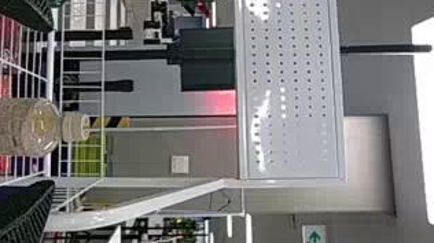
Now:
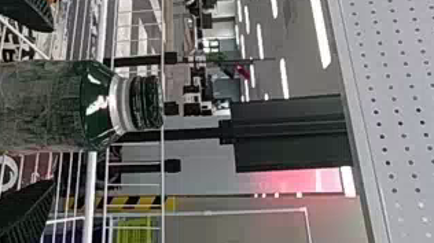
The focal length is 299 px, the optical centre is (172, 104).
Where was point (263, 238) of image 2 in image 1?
[203, 151]
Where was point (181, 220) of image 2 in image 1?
[134, 135]
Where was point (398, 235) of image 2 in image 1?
[251, 89]
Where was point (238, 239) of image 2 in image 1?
[182, 152]
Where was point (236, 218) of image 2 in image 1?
[182, 135]
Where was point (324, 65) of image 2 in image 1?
hidden
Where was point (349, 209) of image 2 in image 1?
hidden
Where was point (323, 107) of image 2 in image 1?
hidden
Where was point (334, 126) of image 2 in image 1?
hidden
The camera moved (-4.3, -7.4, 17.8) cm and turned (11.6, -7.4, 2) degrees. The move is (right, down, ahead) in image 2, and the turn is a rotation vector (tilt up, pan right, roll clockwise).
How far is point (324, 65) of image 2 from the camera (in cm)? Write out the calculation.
In image 1: hidden, so can't triangulate
Depth ~ 406.1 cm
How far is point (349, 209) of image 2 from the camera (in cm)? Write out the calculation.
In image 1: hidden, so can't triangulate
Depth ~ 185.6 cm
